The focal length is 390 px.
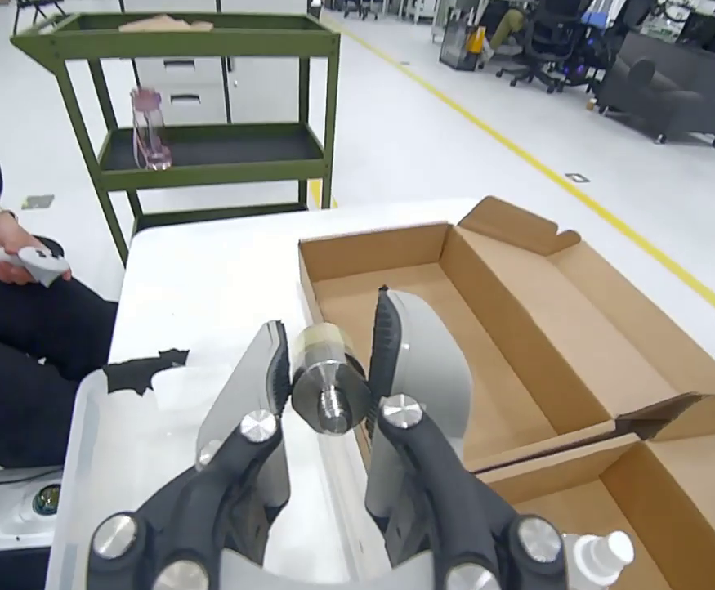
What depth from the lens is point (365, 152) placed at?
227.6cm

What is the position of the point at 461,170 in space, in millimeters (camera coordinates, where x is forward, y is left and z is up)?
(2194, -557, 680)

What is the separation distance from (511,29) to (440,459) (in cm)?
466.6

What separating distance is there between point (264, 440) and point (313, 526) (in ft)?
0.92

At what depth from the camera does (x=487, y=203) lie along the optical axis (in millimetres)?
529

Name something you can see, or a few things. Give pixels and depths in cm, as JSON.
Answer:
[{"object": "controller", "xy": [28, 262], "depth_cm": 57.9}, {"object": "green cart", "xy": [211, 172], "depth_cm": 110.1}]

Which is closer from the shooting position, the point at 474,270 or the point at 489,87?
the point at 474,270

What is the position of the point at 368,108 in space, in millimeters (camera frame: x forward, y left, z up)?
(2852, -63, 1322)

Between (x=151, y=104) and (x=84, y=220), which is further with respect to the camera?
(x=84, y=220)

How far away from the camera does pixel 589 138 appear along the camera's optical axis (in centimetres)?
276.7

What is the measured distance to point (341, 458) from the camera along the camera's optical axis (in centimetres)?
34.8

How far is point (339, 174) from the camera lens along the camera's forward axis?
6.761ft

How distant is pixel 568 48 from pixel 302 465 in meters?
4.47

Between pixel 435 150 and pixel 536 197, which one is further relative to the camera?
pixel 435 150

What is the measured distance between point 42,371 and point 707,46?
12.740 ft

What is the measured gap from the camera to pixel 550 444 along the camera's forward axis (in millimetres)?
302

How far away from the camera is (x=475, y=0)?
382.8 cm

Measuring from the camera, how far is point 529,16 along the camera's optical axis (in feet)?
11.56
